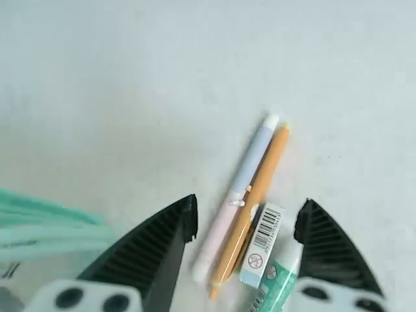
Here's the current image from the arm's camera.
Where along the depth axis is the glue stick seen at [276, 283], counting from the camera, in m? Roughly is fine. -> The glue stick seen at [276, 283] sits about 0.21 meters away.
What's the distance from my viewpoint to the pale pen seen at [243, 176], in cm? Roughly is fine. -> The camera is 24 centimeters from the pale pen seen at [243, 176].
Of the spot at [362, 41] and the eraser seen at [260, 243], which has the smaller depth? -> It's the eraser seen at [260, 243].
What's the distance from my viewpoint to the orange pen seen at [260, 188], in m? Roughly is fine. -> Its depth is about 0.23 meters.
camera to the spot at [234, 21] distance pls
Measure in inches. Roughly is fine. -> Depth: 11 inches.
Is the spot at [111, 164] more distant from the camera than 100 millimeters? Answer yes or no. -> Yes
